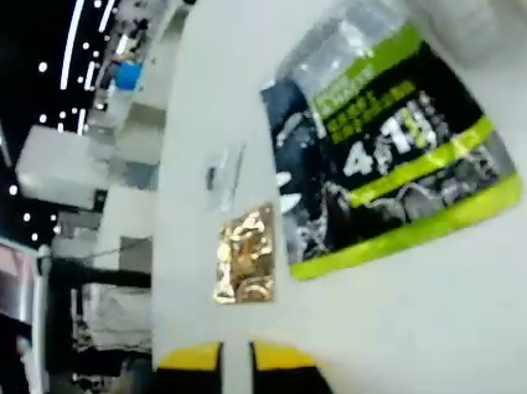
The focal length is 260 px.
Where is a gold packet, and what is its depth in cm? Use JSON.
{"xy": [246, 262], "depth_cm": 17.7}
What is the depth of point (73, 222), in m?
4.85
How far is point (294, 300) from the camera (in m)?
0.14
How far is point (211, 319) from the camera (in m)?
0.21
